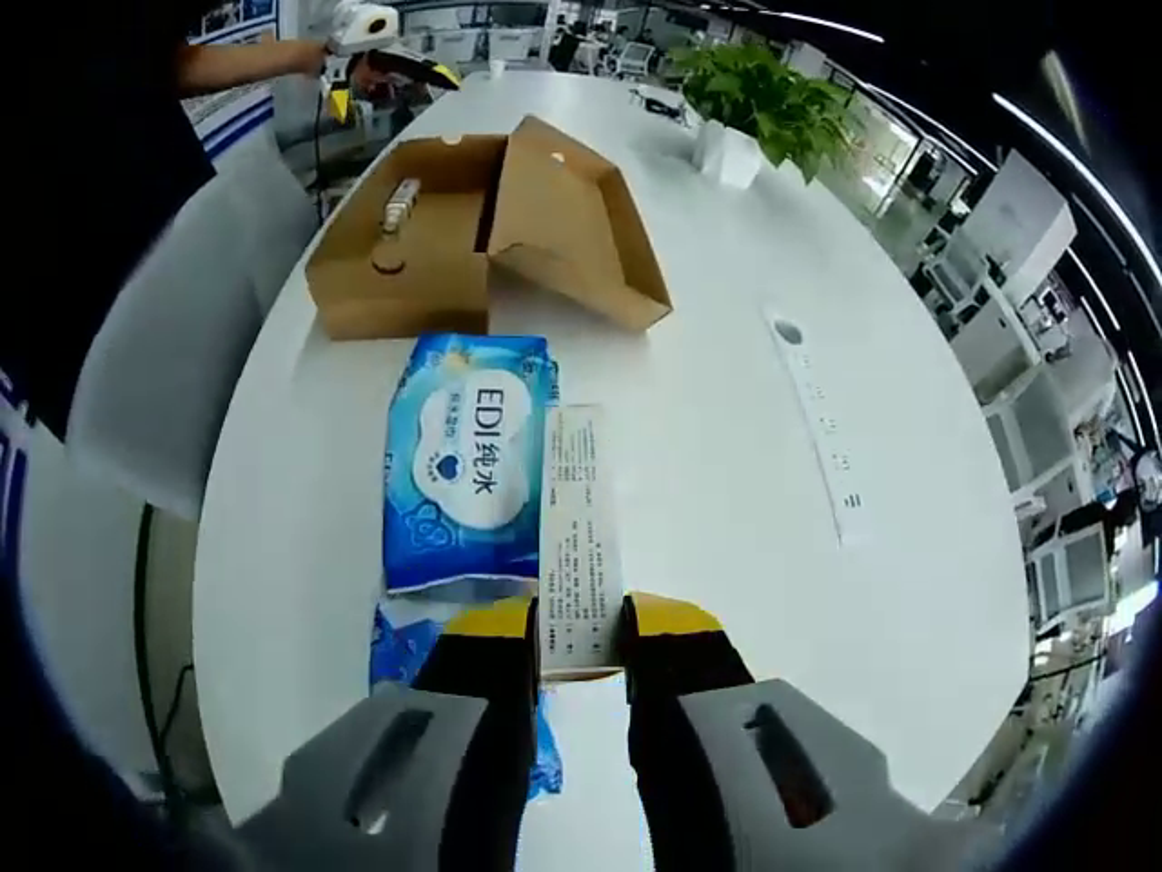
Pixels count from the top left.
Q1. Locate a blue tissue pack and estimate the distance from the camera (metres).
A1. (469, 458), 0.230m

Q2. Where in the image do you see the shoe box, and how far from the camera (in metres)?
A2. (476, 227), 0.402m

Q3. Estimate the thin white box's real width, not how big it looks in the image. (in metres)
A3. 0.026m

